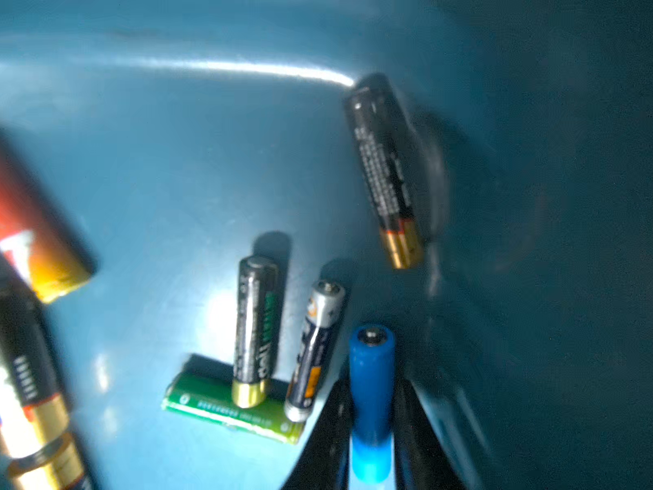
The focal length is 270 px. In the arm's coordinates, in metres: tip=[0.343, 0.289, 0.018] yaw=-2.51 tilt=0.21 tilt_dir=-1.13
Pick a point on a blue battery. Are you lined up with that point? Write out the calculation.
Blue battery: at (371, 364)
Spot straight below the gripper: (360, 397)
Error right in the image ≈ 0.002 m
Error up in the image ≈ 0.023 m
Image right, in the arm's axes = (cos(yaw), sin(yaw)) = (cos(-2.51), sin(-2.51)) = (-0.807, -0.590)
Image up, in the arm's axes = (-sin(yaw), cos(yaw)) = (0.590, -0.807)
Move = error right × image right + error up × image up = 0.002 × (-0.807, -0.590) + 0.023 × (0.590, -0.807) = (0.012, -0.020) m
Target = tip + move = (0.343, 0.289) + (0.012, -0.020) = (0.355, 0.269) m
Distance to move = √(0.012² + (-0.020)²) = 0.023 m
Lined up (within 0.02 m)? 0.023 ≥ 0.02, so no
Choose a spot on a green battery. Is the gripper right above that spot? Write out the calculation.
Green battery: at (232, 407)
Spot straight below the gripper: (360, 397)
Error right in the image ≈ -0.041 m
Error up in the image ≈ 0.005 m (measured parallel to the ground, though from here the point appears below the landing spot)
Image right, in the arm's axes = (cos(yaw), sin(yaw)) = (cos(-2.51), sin(-2.51)) = (-0.807, -0.590)
Image up, in the arm's axes = (-sin(yaw), cos(yaw)) = (0.590, -0.807)
Move = error right × image right + error up × image up = -0.041 × (-0.807, -0.590) + 0.005 × (0.590, -0.807) = (0.036, 0.020) m
Target = tip + move = (0.343, 0.289) + (0.036, 0.020) = (0.379, 0.309) m
Distance to move = √(0.036² + 0.020²) = 0.041 m
Lined up (within 0.02 m)? 0.041 ≥ 0.02, so no
